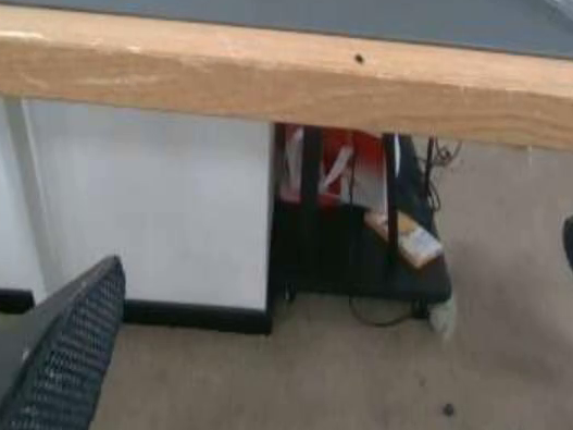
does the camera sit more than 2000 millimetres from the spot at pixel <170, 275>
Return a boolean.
false
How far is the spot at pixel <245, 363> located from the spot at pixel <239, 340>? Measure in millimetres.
About 53 millimetres apart.
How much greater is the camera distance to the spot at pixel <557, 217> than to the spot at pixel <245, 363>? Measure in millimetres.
449 millimetres.
